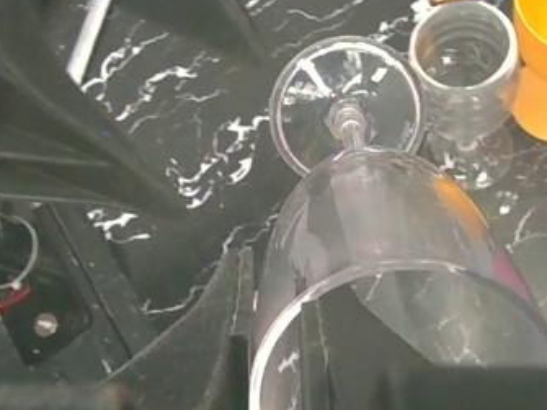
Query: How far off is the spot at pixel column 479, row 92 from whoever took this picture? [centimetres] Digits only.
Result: 38.8
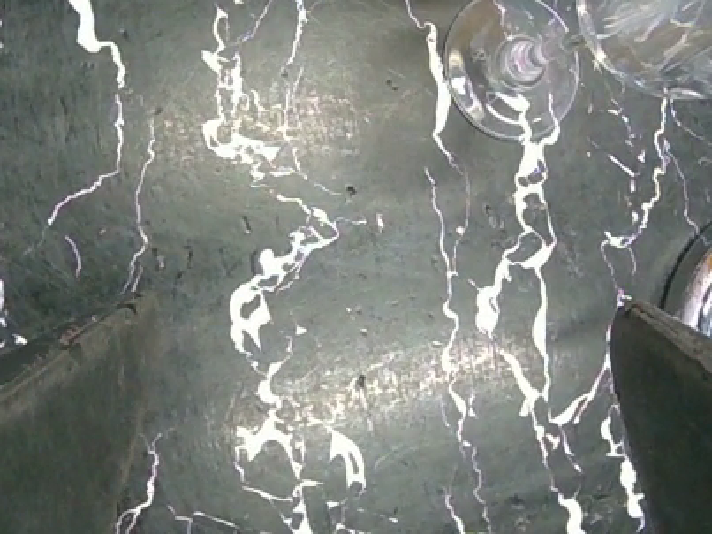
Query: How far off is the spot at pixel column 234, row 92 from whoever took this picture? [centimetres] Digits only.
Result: 31.0
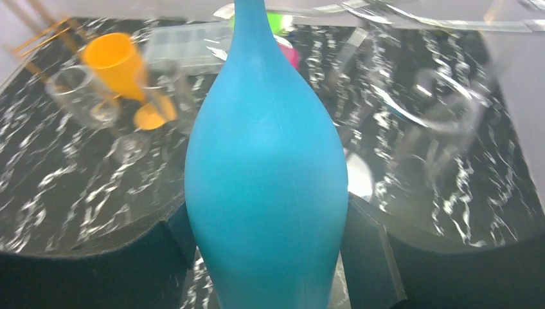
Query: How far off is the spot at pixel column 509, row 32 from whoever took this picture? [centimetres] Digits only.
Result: 55.5
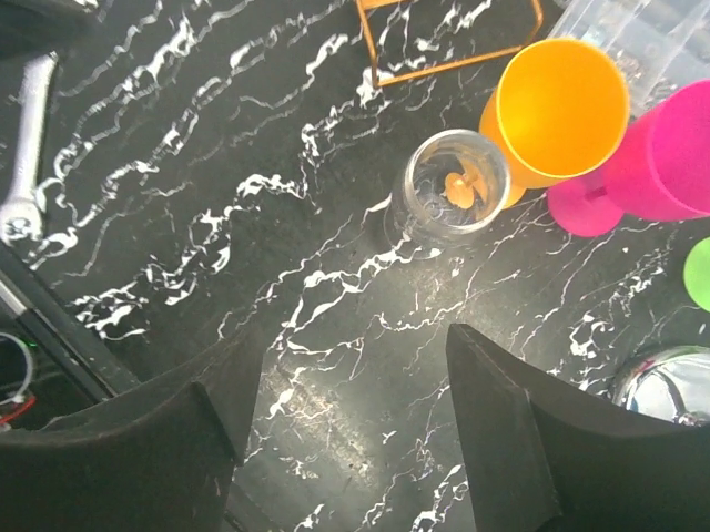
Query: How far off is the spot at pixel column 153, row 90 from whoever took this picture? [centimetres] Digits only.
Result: 46.3
